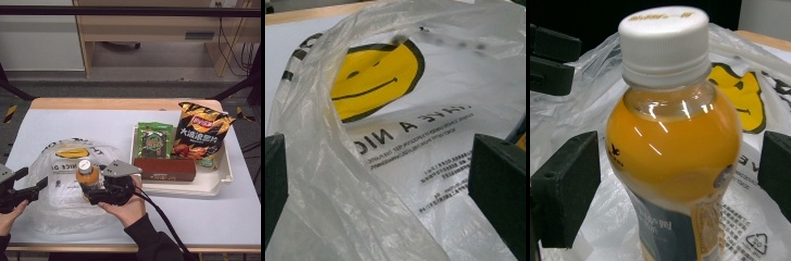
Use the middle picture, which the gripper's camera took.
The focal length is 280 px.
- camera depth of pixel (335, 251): 15.5cm
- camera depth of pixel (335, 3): 194.6cm
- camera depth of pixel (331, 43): 19.0cm
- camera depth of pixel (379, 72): 24.3cm
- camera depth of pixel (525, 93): 30.4cm
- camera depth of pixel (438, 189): 22.7cm
